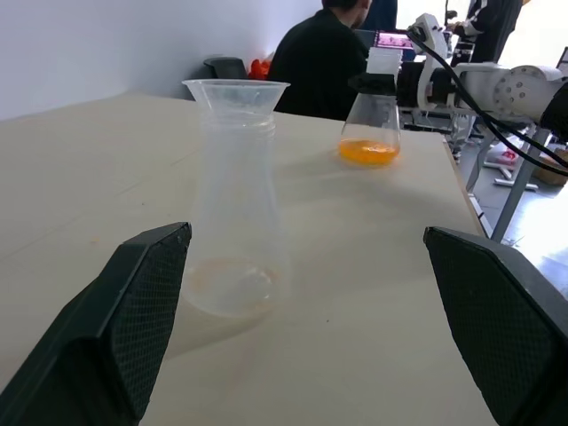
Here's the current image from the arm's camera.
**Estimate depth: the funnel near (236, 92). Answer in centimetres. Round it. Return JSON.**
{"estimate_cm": 17}

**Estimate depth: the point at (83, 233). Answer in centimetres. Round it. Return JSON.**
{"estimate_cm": 31}

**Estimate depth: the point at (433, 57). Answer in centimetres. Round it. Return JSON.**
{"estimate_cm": 40}

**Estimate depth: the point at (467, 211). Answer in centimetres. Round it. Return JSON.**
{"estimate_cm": 40}

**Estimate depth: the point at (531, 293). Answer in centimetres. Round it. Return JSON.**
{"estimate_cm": 6}

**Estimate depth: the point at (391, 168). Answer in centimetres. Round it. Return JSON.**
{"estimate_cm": 52}

